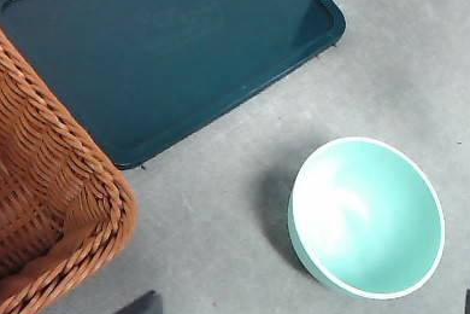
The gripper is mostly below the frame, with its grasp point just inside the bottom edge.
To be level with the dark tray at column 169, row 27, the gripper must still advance 356 mm.
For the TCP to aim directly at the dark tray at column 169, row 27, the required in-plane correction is 121 mm left and 25 mm up.
